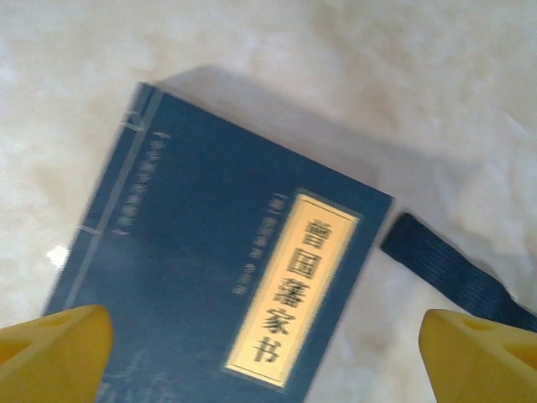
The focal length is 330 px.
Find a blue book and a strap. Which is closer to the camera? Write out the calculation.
Blue book: at (218, 277), depth ≈ 15.5 cm
Strap: at (453, 273), depth ≈ 18.8 cm
Depths: 15.5 < 18.8
Closer: blue book
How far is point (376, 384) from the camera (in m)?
0.19
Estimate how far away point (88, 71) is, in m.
0.15
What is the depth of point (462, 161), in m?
0.19
